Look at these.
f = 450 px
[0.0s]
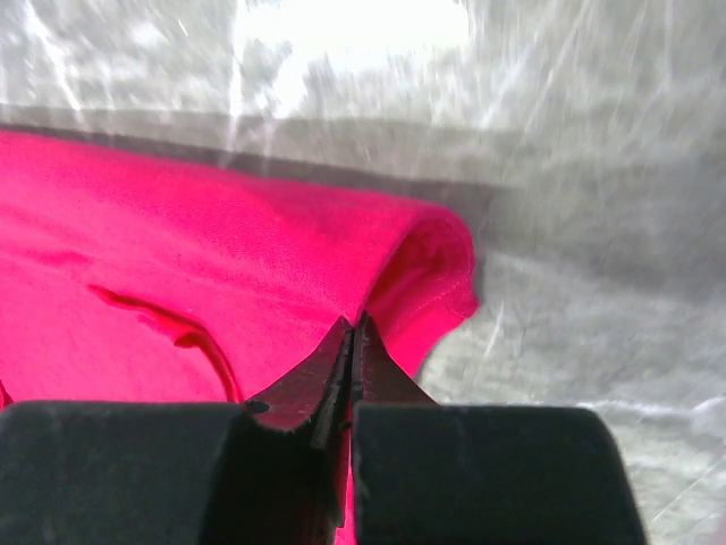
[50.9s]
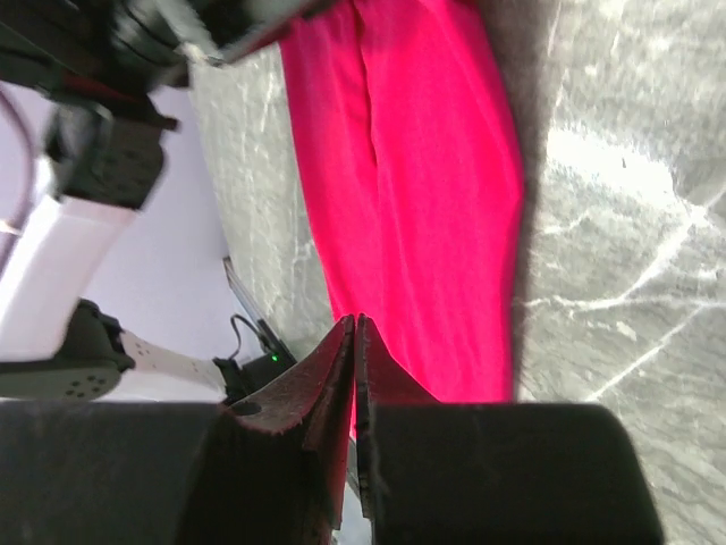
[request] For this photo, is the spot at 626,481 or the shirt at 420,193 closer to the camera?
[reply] The spot at 626,481
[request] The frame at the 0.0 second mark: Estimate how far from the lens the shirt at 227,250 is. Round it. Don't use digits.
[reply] Seven inches
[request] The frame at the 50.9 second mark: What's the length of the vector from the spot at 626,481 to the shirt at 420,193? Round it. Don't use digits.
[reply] Nine inches
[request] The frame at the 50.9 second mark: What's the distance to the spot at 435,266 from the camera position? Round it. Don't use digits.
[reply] Ten inches
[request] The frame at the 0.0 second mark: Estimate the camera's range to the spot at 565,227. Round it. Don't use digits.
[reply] Six inches
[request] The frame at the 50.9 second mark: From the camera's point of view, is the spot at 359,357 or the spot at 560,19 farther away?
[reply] The spot at 560,19
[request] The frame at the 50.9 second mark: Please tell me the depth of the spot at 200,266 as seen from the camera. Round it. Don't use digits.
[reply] Thirty-five inches
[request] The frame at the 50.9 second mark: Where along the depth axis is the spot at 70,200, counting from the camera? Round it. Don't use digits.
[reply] Twelve inches
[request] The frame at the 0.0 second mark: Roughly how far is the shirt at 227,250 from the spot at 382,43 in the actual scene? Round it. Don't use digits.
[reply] Four inches
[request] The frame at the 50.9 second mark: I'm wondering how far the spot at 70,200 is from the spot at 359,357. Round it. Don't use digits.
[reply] Eleven inches
